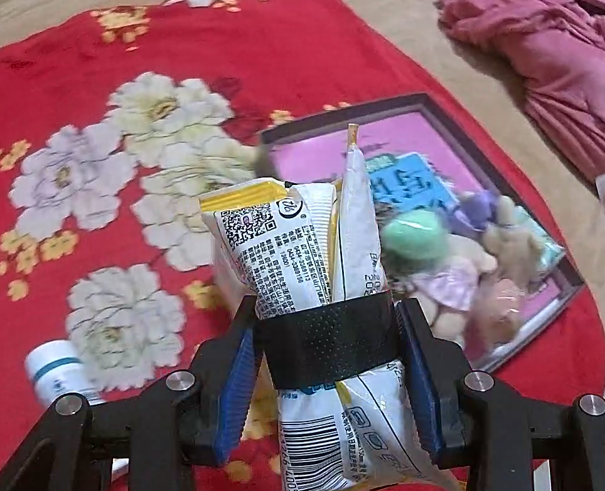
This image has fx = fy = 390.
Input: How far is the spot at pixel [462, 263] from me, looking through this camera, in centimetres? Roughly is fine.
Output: I'd say 30 centimetres.
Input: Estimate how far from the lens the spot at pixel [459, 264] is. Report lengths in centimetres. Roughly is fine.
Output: Approximately 30 centimetres.
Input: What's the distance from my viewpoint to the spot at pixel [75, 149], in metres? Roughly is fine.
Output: It's about 0.39 metres away.
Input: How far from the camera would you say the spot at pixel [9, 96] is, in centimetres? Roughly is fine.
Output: The depth is 41 centimetres.
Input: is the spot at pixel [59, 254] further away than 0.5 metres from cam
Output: No.
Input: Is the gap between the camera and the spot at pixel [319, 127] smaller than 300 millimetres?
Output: No.
